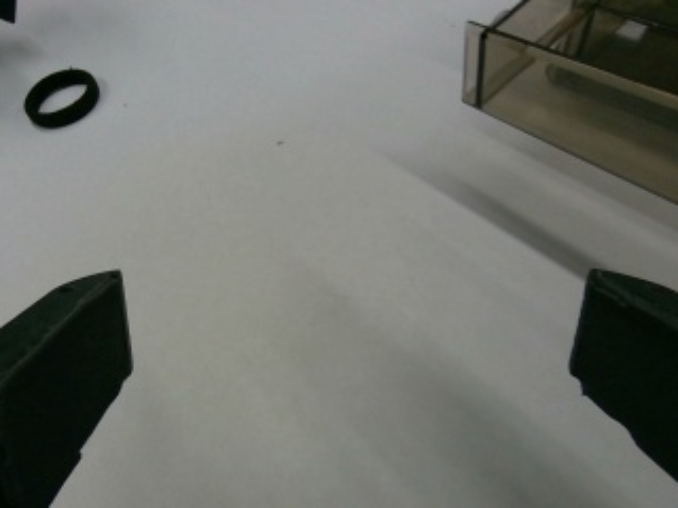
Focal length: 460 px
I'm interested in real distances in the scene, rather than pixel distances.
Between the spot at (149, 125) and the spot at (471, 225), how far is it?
~17.0 centimeters.

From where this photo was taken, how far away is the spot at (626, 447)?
~12.5 centimeters.

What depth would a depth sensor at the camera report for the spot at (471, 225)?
~17.2 centimeters.

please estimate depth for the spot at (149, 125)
~23.5 centimeters.

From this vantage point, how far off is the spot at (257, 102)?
~23.2 centimeters.

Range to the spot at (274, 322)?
~15.9 centimeters.

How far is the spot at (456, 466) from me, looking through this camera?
~12.7 centimeters.

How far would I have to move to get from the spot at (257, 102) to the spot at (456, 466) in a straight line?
~18.6 centimeters.

